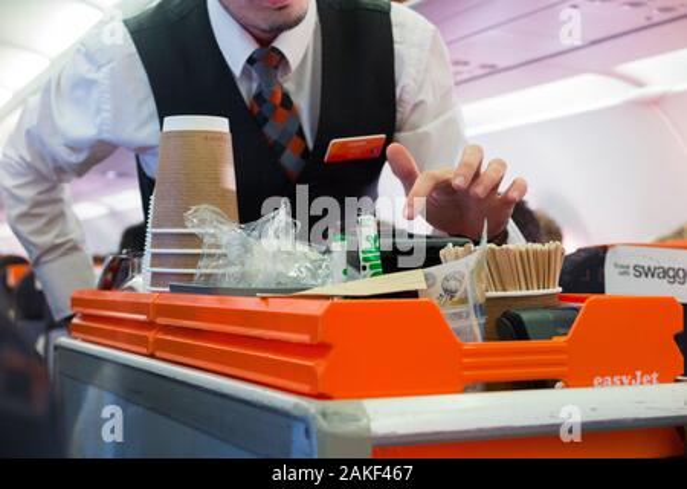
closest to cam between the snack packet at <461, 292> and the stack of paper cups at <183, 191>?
Of the snack packet at <461, 292> and the stack of paper cups at <183, 191>, the one in front from the camera's view is the snack packet.

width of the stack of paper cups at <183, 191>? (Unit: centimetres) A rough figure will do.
The real-world width of the stack of paper cups at <183, 191> is close to 8 cm.

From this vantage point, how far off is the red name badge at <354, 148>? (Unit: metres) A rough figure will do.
The range from the camera to the red name badge at <354, 148> is 1.85 m.

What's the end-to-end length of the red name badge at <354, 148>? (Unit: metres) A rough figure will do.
A ruler laid along the red name badge at <354, 148> would read about 0.08 m.

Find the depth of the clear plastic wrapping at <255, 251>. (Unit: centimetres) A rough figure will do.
The distance from the camera to the clear plastic wrapping at <255, 251> is 127 cm.

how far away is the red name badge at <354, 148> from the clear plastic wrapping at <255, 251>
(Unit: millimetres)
The 3D distance between the clear plastic wrapping at <255, 251> and the red name badge at <354, 148> comes to 598 mm.

